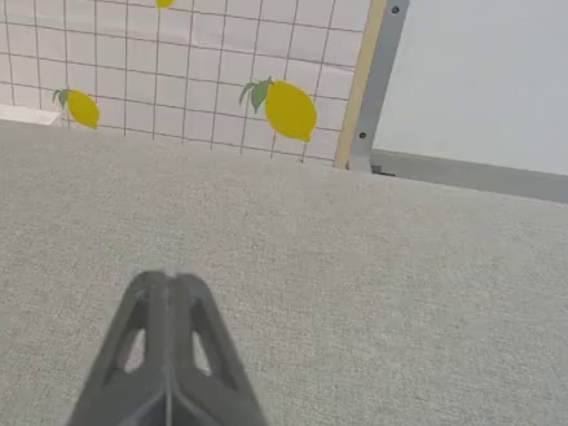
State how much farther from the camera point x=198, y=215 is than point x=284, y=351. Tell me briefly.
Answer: Approximately 3.6 inches.
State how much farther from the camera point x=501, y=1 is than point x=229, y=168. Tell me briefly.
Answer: Approximately 23.0 inches.
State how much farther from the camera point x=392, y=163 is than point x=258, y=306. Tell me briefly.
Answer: Approximately 34.0 inches.
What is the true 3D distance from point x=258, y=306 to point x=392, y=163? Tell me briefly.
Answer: approx 35.3 inches
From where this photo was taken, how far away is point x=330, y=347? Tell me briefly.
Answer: Estimated at 13.0 inches.
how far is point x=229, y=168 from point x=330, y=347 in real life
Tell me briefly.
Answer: About 7.4 inches apart.
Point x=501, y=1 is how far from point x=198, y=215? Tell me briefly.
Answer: 32.1 inches or so.
